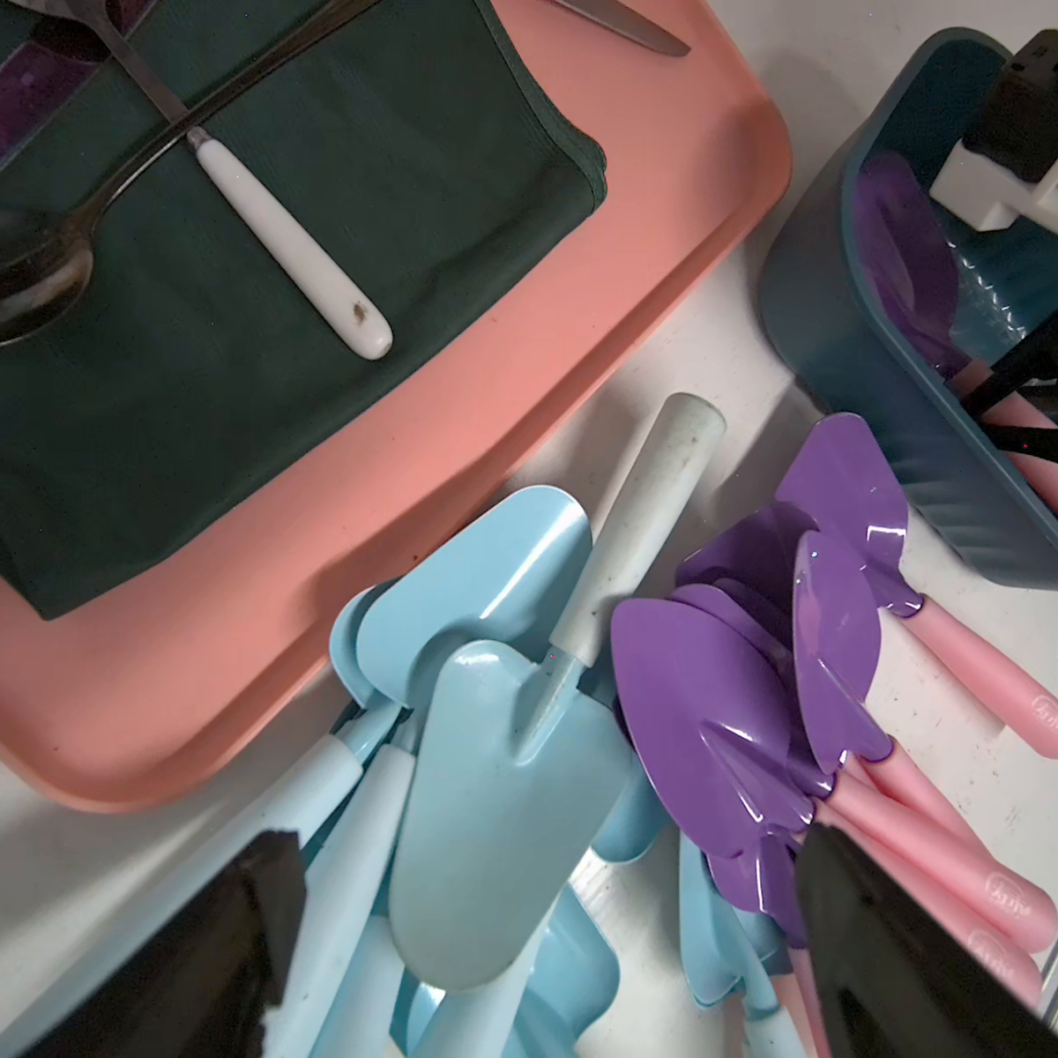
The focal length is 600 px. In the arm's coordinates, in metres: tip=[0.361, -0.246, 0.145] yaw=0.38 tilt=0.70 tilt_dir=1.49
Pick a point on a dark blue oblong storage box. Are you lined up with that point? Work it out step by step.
Dark blue oblong storage box: at (858, 365)
Where the gripper would land if lowered vertically: (439, 733)
Offset right in the picture ~ 0.172 m
Offset up in the picture ~ 0.132 m
Picture right, in the arm's axes = (cos(yaw), sin(yaw)) = (cos(0.38), sin(0.38)) = (0.929, 0.371)
Picture up, in the arm's axes = (-sin(yaw), cos(yaw)) = (-0.371, 0.929)
Move = offset right * picture right + offset up * picture up = 0.172 * (0.929, 0.371) + 0.132 * (-0.371, 0.929) = (0.111, 0.186) m
Target = tip + move = (0.361, -0.246) + (0.111, 0.186) = (0.472, -0.060) m
Distance to move = sqrt(0.111**2 + 0.186**2) = 0.217 m
Lined up (within 0.02 m)? 0.217 >= 0.02, so no
